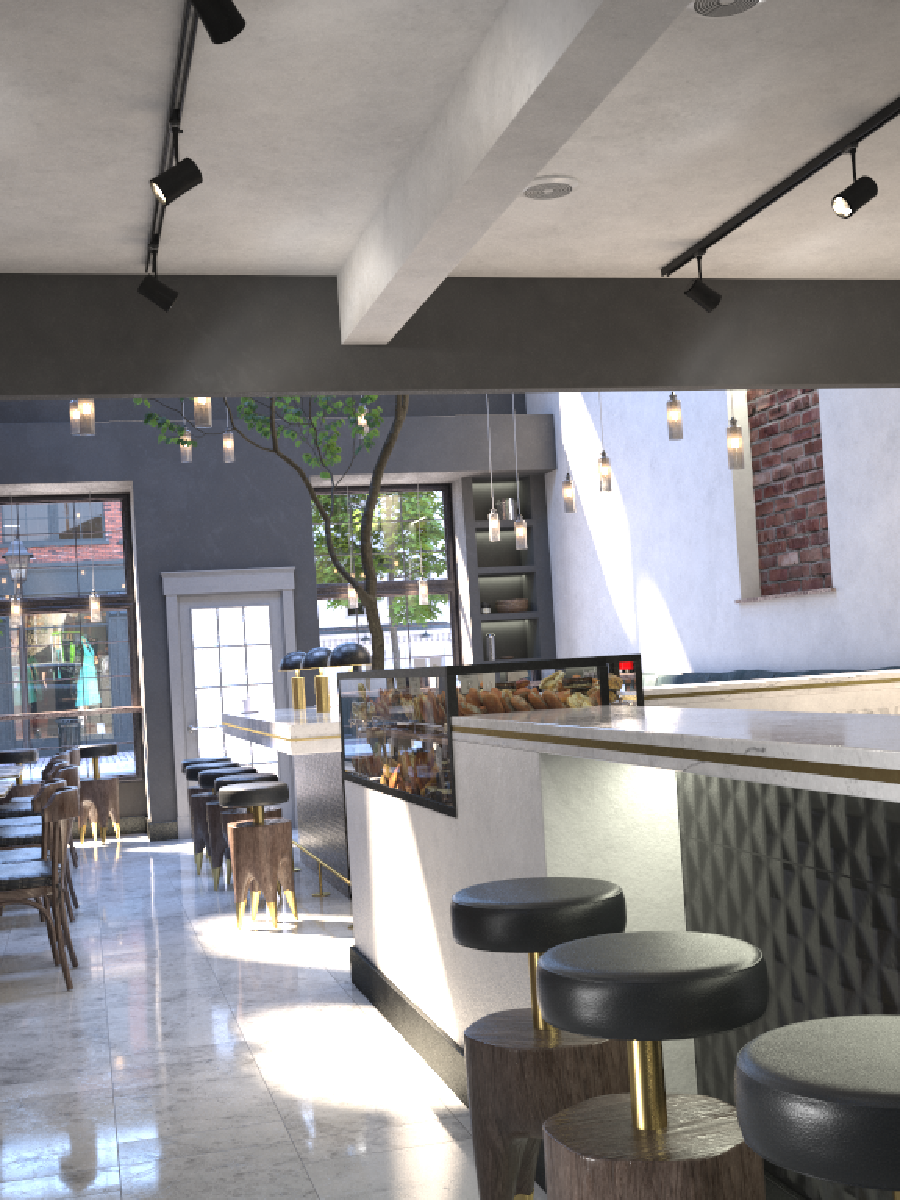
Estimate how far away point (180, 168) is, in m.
4.075
